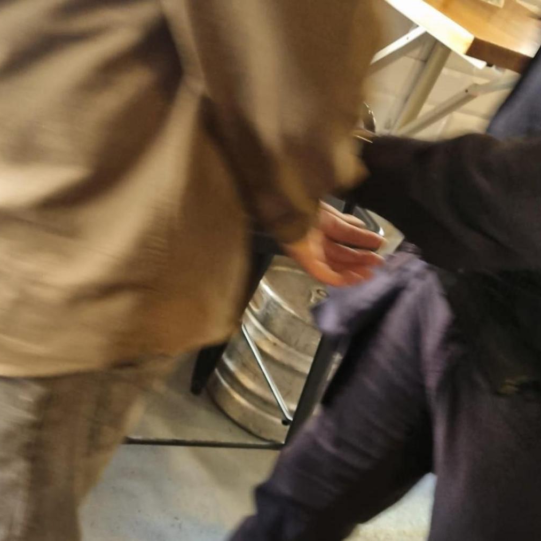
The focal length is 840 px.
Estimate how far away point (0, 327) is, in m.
1.063
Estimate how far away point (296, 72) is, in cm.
100.7
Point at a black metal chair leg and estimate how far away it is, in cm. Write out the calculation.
Location: (314, 384)
Endpoints: (287, 444), (332, 339)
Apparent size = √((332 − 287)² + (444 − 339)²) = 114 px
Real size ≈ 27.0 cm
Depth = focal length × real size / apparent size = 840 × 27.0 / 114 = 198.9 cm
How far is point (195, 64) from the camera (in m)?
0.994
